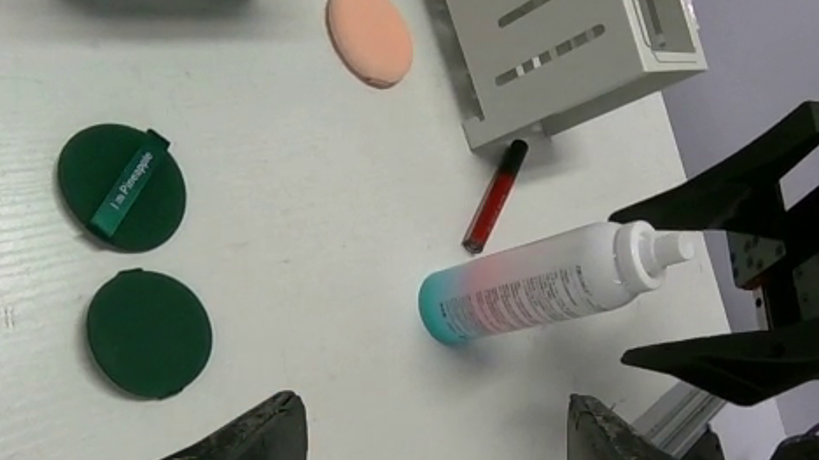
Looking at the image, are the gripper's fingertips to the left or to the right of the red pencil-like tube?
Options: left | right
left
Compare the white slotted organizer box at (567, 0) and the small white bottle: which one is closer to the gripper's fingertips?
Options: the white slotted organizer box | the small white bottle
the small white bottle
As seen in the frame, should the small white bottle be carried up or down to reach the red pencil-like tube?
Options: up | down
up
